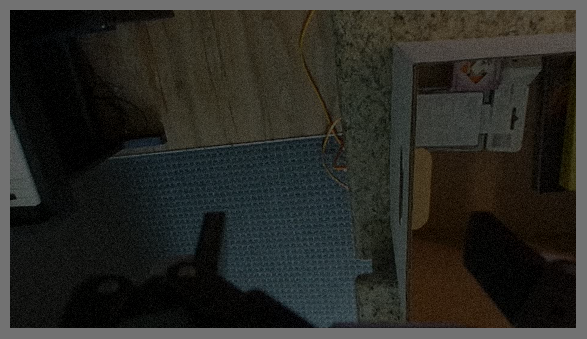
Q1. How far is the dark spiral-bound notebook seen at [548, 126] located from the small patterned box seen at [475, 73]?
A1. Around 15.7 cm.

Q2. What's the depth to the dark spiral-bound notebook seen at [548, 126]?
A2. Around 67.3 cm.

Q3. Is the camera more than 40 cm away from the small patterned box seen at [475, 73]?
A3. Yes.

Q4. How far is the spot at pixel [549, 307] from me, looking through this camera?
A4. Around 9.5 cm.

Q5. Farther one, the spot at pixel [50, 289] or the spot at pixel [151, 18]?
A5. The spot at pixel [50, 289].

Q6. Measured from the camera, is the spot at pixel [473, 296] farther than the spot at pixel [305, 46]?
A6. No.

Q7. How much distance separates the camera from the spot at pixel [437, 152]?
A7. Around 71.5 cm.

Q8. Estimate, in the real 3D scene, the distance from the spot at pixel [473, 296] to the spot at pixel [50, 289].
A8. Around 208.5 cm.

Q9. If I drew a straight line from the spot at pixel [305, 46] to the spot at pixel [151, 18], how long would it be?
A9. Around 51.0 cm.

